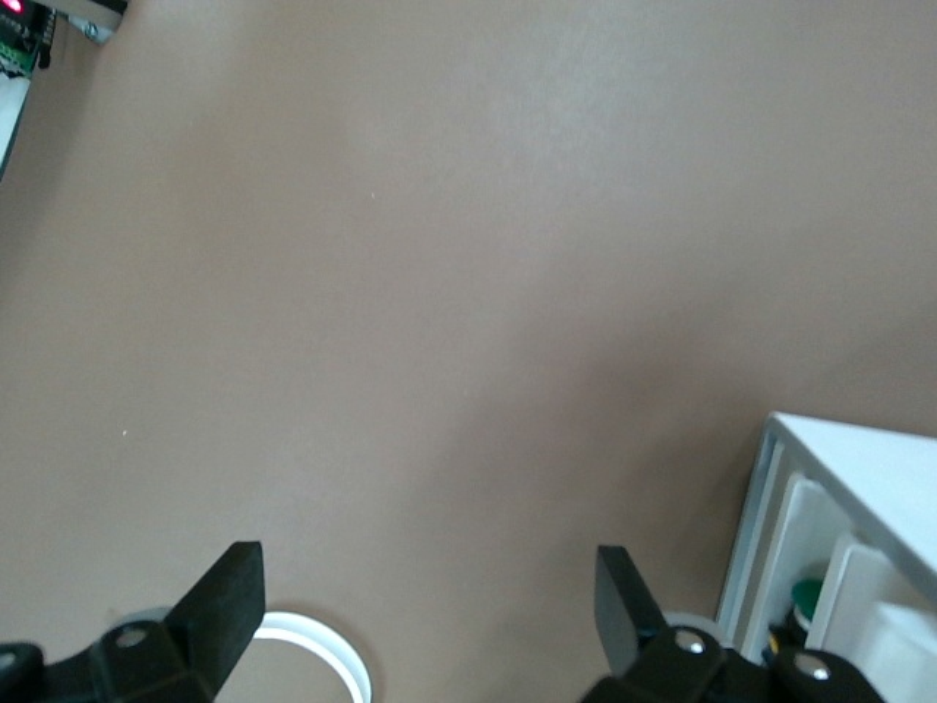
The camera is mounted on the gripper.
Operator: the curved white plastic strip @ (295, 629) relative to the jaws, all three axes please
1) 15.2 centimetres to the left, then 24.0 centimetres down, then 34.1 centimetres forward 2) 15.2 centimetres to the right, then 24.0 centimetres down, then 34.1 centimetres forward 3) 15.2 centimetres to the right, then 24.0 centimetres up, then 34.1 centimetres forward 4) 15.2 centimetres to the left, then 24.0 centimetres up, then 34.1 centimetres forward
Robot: 1)
